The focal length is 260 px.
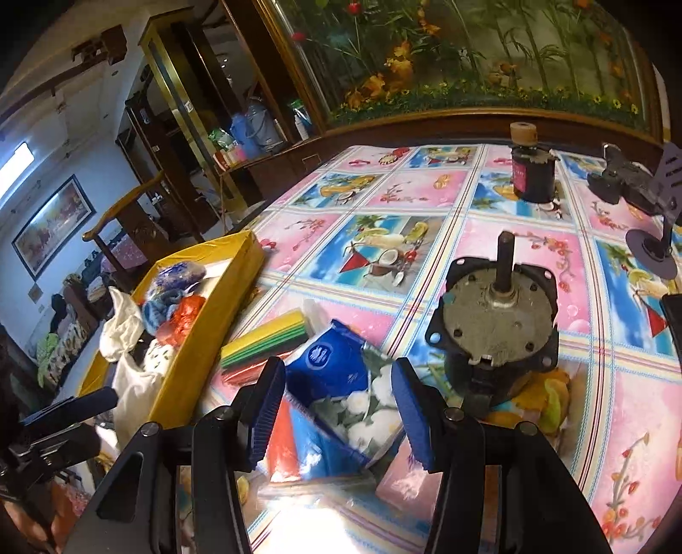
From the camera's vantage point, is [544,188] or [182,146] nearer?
[544,188]

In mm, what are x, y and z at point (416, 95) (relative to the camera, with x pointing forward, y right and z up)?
(931, 378, 939)

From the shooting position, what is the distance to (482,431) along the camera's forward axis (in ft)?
0.209

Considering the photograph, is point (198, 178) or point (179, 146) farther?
point (198, 178)

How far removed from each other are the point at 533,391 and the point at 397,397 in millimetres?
93

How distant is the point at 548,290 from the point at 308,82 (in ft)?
5.179

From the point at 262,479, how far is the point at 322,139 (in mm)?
1555

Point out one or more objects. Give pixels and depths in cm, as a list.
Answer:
- blue tissue pack (328, 366): 12.9 cm

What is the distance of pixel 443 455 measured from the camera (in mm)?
61

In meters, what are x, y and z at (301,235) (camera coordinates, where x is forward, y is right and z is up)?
(0.354, -0.049, 0.081)

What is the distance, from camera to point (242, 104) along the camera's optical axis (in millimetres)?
1578

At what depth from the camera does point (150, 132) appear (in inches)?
93.91

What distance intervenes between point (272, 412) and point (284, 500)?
84 mm

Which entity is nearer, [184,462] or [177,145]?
[184,462]

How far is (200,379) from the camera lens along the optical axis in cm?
20.6

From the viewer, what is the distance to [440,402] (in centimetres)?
8.3

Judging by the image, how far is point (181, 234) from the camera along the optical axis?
11.397 feet

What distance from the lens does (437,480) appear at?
8.8 cm
